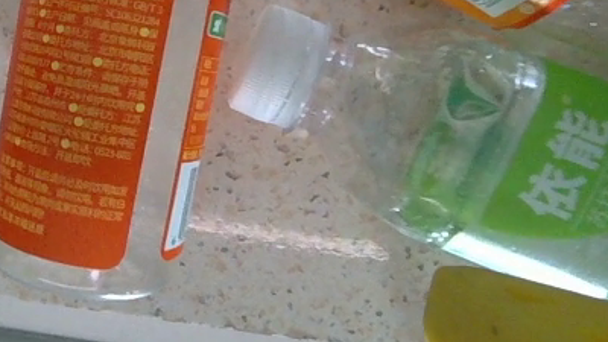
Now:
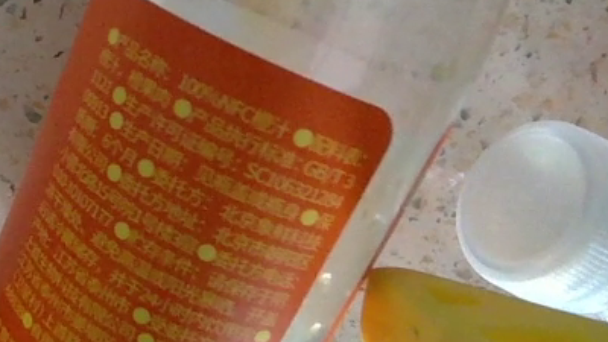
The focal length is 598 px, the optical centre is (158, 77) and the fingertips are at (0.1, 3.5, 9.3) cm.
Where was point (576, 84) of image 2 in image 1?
[332, 0]
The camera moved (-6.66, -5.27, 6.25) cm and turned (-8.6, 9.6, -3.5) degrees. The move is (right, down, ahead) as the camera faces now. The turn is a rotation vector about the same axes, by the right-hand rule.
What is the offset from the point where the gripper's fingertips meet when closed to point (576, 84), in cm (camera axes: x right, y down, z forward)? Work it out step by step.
In image 1: (332, 0)
Lens distortion: small
With the camera's turn undone = (332, 0) rotated by (8.6, -9.6, 3.5) degrees = (238, -82)
Shift in x = 238 − 576 = -338 px
Pixels from centre = 238 − 158 = 80 px
Depth = (focal length × move right − pixels from centre × move ahead) / shift = (598 × (-6.66) − 80 × 6.25) / (-338) = (-3982.68 − 500) / (-338) = -4482.68 / (-338) = 13.3 cm
Right of the camera = (x − centre x) × depth / focal length = (576 − 158) × 13.3 / 598 = 9.3 cm
Down from the camera = (y − centre y) × depth / focal length = (84 − 77) × 13.3 / 598 = 0.2 cm
Offset = (right, down, depth) − fingertips = (9.3, 0.2, 13.3) − (0.1, 3.5, 9.3) = (9.2, -3.3, 4.0) cm
Between the fingers? no
